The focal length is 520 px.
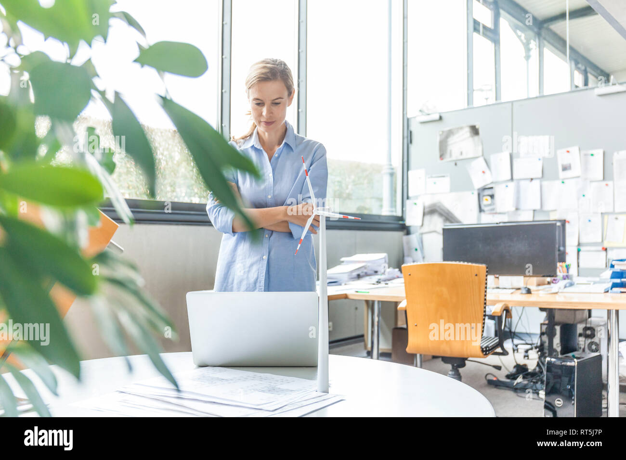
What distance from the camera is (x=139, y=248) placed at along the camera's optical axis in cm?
281

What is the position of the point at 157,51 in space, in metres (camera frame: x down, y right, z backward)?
(-0.07, -0.06, -0.20)

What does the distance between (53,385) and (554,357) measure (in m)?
2.53

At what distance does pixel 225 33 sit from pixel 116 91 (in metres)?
3.59

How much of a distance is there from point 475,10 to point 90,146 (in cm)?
627

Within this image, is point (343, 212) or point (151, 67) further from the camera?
point (343, 212)

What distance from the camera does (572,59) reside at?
5.03 m

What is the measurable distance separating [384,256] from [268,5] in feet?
6.94

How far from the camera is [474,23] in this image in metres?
5.71

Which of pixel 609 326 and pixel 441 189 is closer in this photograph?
pixel 609 326

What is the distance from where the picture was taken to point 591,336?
3115 mm

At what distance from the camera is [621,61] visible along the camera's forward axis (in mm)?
4629

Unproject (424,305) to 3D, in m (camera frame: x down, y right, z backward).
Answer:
(0.39, 0.58, -2.69)

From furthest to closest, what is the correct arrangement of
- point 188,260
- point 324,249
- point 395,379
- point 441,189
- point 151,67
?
point 441,189 > point 188,260 > point 395,379 > point 324,249 > point 151,67

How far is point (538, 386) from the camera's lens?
129 inches

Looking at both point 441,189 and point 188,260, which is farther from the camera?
point 441,189

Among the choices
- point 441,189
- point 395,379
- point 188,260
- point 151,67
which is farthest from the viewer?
point 441,189

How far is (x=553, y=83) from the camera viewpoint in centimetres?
510

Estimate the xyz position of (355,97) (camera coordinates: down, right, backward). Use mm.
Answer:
(-1281, 411, -5008)

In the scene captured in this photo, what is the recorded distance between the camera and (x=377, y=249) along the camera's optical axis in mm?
4809

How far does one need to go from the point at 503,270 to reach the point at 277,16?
2580mm

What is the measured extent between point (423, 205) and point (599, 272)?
168 centimetres
